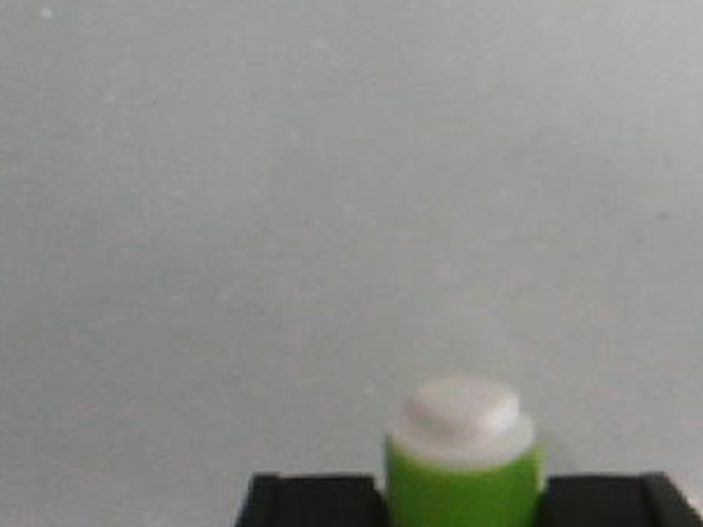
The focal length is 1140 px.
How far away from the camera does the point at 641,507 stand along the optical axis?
10.4 cm

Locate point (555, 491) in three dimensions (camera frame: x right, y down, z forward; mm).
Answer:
(19, 22, 107)

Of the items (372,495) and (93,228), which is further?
(93,228)

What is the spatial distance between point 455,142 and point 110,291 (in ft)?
0.149

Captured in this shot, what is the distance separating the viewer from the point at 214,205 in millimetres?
138

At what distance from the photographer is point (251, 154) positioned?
0.449 feet

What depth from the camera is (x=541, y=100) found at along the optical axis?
0.133 meters

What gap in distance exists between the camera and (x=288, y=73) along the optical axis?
135 mm

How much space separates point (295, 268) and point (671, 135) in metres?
0.048

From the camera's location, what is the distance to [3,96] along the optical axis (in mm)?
138

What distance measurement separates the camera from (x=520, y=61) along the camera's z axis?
13.3cm

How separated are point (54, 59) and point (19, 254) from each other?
0.024m

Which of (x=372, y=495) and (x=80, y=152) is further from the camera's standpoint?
(x=80, y=152)

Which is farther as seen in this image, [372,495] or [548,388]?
[548,388]

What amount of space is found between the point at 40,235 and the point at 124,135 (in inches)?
0.63

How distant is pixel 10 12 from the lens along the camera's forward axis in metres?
0.136

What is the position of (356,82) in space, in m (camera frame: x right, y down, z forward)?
(0.001, -0.021, 0.134)

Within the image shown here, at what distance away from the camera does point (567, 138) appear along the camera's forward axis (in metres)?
0.134

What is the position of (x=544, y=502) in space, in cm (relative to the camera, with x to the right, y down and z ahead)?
(1.8, 2.3, 10.7)

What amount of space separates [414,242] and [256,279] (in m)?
0.020
